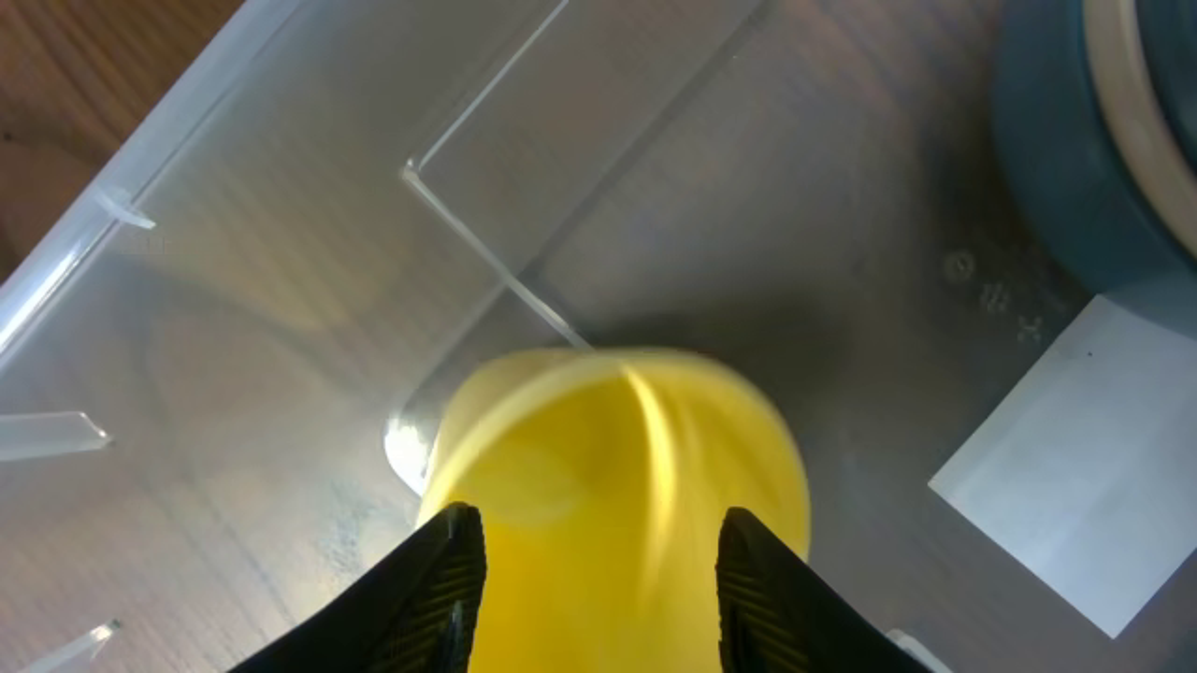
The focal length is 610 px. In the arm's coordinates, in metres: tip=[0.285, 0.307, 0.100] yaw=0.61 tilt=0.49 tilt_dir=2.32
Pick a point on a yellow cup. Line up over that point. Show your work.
Yellow cup: pixel (605, 447)
Where the gripper would land: (615, 464)
Error right in the picture ≈ -0.004 m
Error up in the picture ≈ 0.005 m
Picture right, in the arm's axes = (cos(yaw), sin(yaw)) = (cos(0.61), sin(0.61)) = (0.820, 0.573)
Picture up, in the arm's axes = (-sin(yaw), cos(yaw)) = (-0.573, 0.820)
Move = error right × picture right + error up × picture up = -0.004 × (0.820, 0.573) + 0.005 × (-0.573, 0.820) = (-0.006, 0.002) m
Goal = tip + move = (0.285, 0.307) + (-0.006, 0.002) = (0.279, 0.309) m
Length of the move = √((-0.006)² + 0.002²) = 0.006 m
Lined up before the move (within 0.02 m)? 0.006 < 0.02, so yes
